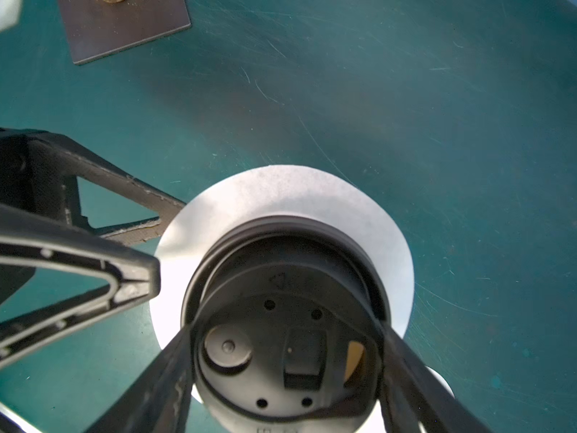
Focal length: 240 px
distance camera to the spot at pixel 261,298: 0.09 meters
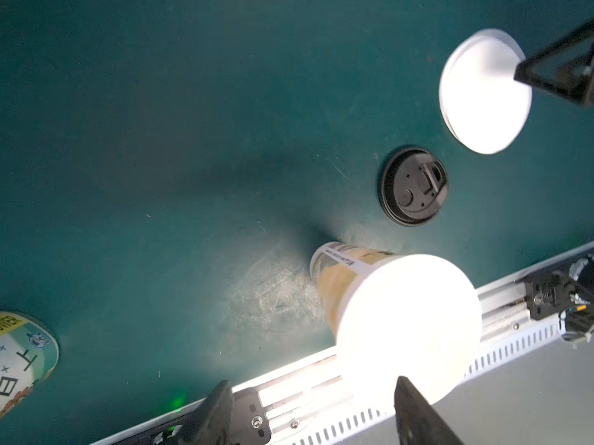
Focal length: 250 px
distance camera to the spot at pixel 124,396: 0.28 meters
